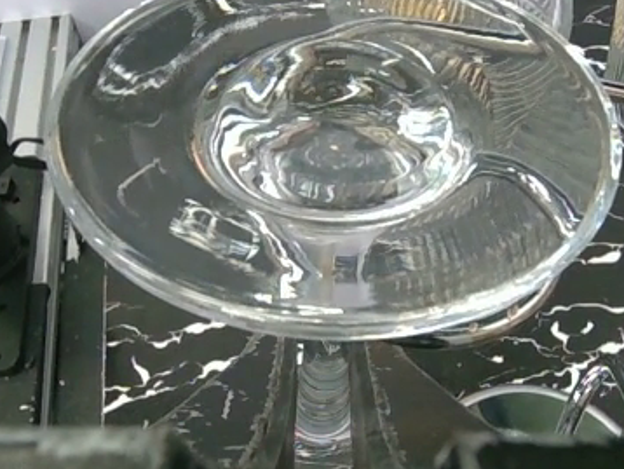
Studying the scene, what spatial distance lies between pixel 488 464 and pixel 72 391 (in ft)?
1.521

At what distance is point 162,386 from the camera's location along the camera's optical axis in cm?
44.9

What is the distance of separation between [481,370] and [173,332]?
210 millimetres

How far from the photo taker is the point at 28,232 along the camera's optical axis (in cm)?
51.8

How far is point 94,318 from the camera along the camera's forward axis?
490mm

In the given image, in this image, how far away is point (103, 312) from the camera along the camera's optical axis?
0.492 meters

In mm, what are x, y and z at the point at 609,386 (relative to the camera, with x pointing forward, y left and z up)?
(426, -189, -96)

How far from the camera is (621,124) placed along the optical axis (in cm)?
57.6

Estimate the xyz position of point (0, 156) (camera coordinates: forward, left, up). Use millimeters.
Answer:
(439, 197, 50)

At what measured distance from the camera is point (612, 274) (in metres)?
0.484

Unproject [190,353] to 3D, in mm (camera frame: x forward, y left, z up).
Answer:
(462, 81, -80)

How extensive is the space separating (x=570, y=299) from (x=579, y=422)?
3.87 inches

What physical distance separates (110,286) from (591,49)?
485 mm

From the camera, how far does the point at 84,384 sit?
45.9 centimetres

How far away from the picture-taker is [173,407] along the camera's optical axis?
440 millimetres

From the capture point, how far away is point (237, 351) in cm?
46.2
